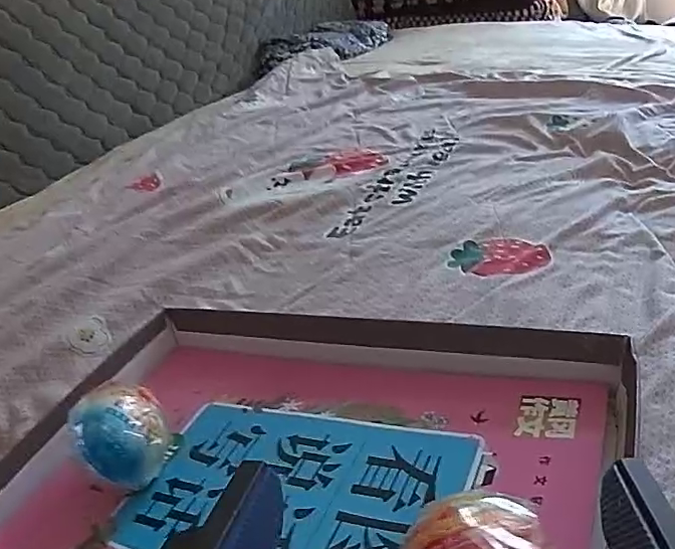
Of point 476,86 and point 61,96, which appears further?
point 61,96

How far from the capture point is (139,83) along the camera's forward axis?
1.10 metres

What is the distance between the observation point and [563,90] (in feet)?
2.57

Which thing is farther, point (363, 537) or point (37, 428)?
point (37, 428)

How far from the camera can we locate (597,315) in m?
0.37

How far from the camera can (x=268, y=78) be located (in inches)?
40.17

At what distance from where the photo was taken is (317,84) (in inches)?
40.76

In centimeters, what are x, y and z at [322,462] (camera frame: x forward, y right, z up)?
(29.5, -0.9, -9.2)

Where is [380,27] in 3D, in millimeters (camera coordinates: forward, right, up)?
(1574, 96, 666)

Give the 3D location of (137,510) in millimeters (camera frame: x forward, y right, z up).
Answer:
(288, -106, -117)

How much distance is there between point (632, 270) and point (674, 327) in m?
0.08

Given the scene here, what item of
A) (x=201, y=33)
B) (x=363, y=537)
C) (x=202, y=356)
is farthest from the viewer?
(x=201, y=33)

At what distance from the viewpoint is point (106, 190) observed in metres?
0.75

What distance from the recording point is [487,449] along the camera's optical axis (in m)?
0.28

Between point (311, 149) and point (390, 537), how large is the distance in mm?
555

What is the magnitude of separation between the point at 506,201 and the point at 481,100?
34.2 cm

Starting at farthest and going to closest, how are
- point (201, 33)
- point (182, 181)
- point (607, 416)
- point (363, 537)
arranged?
point (201, 33)
point (182, 181)
point (607, 416)
point (363, 537)

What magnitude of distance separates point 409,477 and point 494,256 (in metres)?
0.23

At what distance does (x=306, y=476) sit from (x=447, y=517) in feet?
0.37

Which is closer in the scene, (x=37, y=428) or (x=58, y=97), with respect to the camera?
(x=37, y=428)

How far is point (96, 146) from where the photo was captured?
1.02m

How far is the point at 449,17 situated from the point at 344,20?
0.33 metres

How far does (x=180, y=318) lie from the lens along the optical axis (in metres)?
0.42
